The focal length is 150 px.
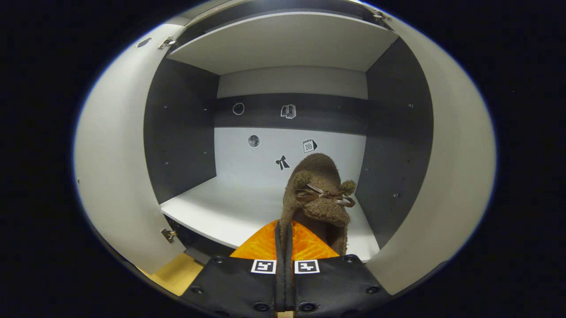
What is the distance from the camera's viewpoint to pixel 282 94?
373 mm

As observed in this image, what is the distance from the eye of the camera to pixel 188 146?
340mm

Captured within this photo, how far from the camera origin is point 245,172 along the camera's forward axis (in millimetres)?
464

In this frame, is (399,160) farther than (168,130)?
No

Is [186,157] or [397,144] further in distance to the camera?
[186,157]

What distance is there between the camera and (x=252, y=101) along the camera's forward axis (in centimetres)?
39.7

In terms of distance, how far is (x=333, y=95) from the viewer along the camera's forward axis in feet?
1.114

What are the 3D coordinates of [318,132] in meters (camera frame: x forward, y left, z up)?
(0.379, -0.099, 0.096)

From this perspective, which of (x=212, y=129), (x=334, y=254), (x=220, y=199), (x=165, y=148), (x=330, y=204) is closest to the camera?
(x=334, y=254)

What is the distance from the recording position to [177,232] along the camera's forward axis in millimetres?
263

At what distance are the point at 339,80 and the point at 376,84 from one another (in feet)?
0.391

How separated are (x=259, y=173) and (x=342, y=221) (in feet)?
1.184

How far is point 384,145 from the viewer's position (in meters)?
0.236

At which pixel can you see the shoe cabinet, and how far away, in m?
(177,128), 0.284 m

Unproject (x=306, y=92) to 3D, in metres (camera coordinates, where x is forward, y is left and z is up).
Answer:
(0.355, -0.066, 0.229)

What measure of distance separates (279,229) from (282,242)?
22 millimetres

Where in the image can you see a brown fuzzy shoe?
(317, 194)

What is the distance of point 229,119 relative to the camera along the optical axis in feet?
1.401

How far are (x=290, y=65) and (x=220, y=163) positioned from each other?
1.457 ft
